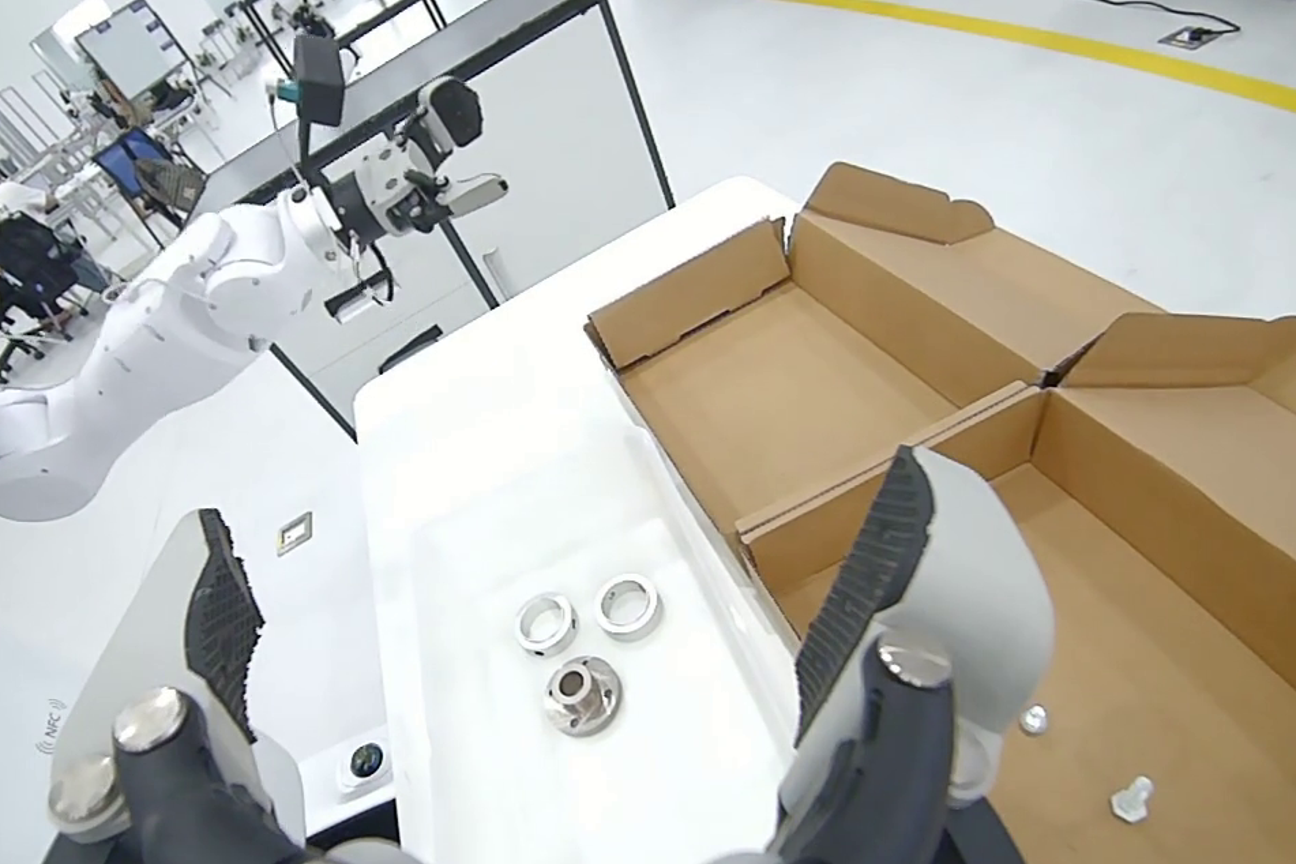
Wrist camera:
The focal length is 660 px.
**Question:** Does the display board at <131, 48> stretch wider than 0.3 metres?
**Answer:** Yes.

**Question:** Based on this photo, what's the distance between the display board at <131, 48> and the box at <780, 368>? I need it in m. Roughly is fine.
**Answer:** Around 5.8 metres.

**Question:** If I'm looking through this camera, how far away is the box at <780, 368>? I need it in m. Roughly is fine.
**Answer:** Around 0.6 metres.

**Question:** Report the depth value at the display board at <131, 48>. I need it in m. Roughly is fine.
**Answer:** Around 4.4 metres.

